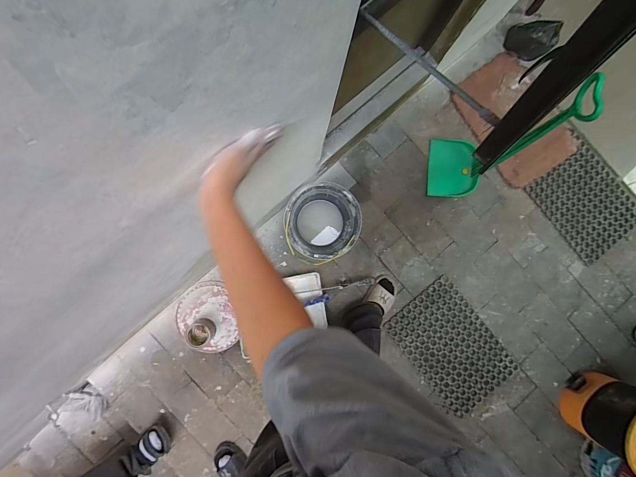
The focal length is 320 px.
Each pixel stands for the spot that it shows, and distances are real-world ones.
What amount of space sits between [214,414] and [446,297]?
3.560 ft

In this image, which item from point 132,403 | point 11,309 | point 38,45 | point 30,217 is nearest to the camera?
point 38,45

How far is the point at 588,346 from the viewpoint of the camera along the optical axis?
140.9 cm

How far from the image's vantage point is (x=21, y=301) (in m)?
0.408

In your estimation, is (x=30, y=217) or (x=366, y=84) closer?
(x=30, y=217)

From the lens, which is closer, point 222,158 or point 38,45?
point 38,45

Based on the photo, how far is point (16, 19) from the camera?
163 mm

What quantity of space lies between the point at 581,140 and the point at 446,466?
1.796m

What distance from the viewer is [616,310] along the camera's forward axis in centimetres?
143.8

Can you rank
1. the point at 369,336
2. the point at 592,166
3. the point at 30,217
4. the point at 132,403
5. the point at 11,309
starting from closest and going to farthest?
the point at 30,217 < the point at 11,309 < the point at 369,336 < the point at 132,403 < the point at 592,166

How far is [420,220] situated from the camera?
141.4 centimetres

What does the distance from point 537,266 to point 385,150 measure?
2.797 ft

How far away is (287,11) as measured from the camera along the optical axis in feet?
1.025

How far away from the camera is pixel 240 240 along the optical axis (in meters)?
0.432

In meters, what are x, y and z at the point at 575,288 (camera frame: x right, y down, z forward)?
(1.149, 0.225, 1.440)

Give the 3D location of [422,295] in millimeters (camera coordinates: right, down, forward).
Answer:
(451, 246, 1391)

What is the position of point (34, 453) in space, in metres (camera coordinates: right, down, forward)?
(-1.360, 1.032, 1.550)

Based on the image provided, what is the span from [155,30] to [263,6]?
10.5 cm

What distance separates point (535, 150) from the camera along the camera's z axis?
1405mm

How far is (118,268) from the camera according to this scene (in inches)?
22.02

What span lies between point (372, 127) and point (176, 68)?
1.224 m

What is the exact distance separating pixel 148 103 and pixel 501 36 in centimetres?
170.9

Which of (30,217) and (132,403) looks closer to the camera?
(30,217)
